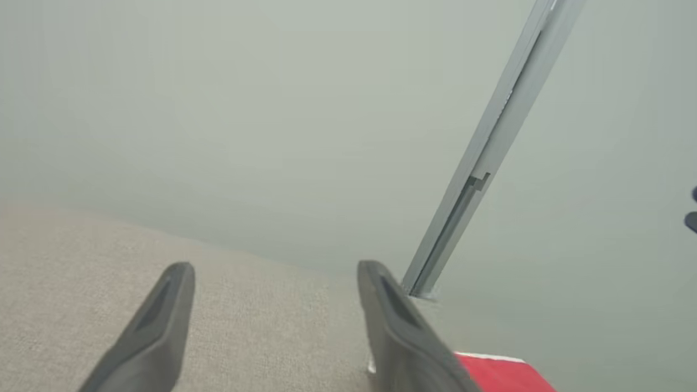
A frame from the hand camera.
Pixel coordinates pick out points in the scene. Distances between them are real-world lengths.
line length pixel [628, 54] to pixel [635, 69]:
3.0cm.
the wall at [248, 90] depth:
64.3cm.
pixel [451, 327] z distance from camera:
45.6cm.
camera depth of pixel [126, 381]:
6.5cm.
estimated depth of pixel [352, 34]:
65.1cm.
